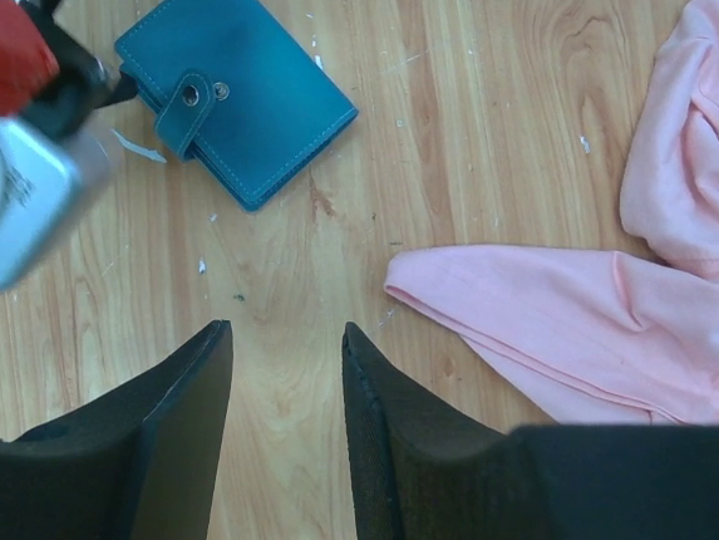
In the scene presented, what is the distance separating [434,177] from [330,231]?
64 millimetres

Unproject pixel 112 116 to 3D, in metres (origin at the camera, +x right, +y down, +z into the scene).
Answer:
(-0.131, -0.081, 0.271)

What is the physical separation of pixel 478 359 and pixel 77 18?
11.05 inches

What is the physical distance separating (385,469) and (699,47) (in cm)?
31.1

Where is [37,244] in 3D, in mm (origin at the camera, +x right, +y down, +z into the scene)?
(-67, -5, 105)

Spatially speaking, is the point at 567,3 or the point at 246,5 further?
the point at 567,3

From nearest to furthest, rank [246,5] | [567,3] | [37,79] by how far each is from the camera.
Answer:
[37,79]
[246,5]
[567,3]

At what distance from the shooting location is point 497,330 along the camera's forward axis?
288mm

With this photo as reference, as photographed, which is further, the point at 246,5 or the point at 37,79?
the point at 246,5

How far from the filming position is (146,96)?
10.47 inches

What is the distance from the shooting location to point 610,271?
0.30 m

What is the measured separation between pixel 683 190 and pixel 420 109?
137 mm

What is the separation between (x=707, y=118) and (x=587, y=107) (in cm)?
5.7

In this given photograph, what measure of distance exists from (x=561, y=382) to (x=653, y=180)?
112 mm

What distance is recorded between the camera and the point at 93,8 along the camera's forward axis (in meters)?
0.27

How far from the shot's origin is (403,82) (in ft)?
0.97

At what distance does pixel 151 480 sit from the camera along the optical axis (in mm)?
71

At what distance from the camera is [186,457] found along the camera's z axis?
9.3 centimetres

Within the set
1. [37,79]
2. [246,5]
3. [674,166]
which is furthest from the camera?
[674,166]

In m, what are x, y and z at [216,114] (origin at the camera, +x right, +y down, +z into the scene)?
(-0.071, -0.076, 0.259)

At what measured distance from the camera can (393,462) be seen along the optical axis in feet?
0.20

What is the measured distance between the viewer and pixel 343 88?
29.0 centimetres

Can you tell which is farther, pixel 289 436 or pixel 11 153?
pixel 289 436
